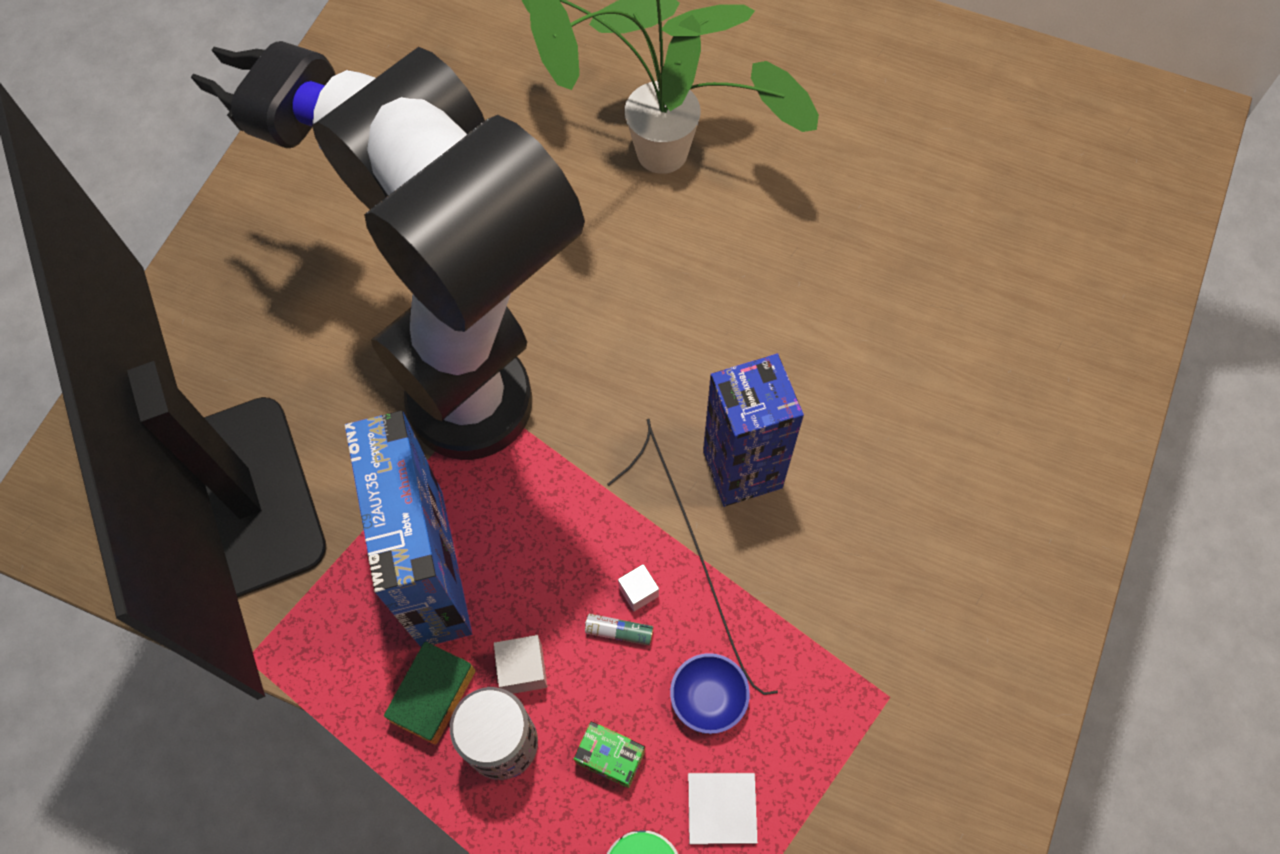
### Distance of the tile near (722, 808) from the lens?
1.16 m.

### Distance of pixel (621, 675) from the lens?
1.22 m.

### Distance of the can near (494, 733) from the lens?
1.09 m.

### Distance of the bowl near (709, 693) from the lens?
1.21 m.

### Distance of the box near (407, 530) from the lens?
1.05 m.

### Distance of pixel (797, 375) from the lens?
1.36 m.

